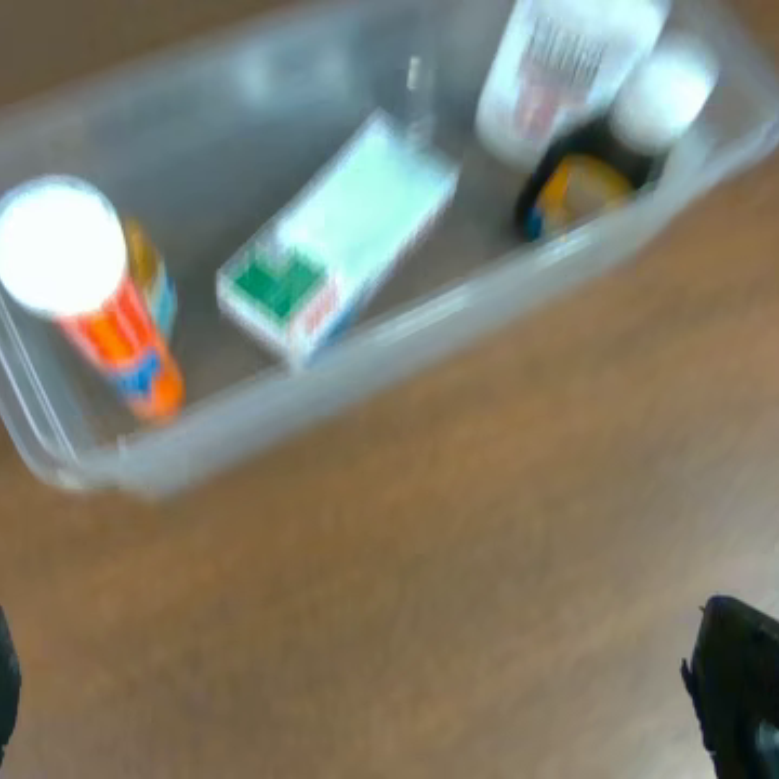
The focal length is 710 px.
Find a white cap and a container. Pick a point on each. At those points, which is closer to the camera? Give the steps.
White cap: pixel (53, 239), depth ≈ 19.2 cm
Container: pixel (208, 128), depth ≈ 29.5 cm
Comparison: 19.2 < 29.5
Closer: white cap
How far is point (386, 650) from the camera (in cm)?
30.1
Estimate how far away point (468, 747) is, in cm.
29.2
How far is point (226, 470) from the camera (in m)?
0.318
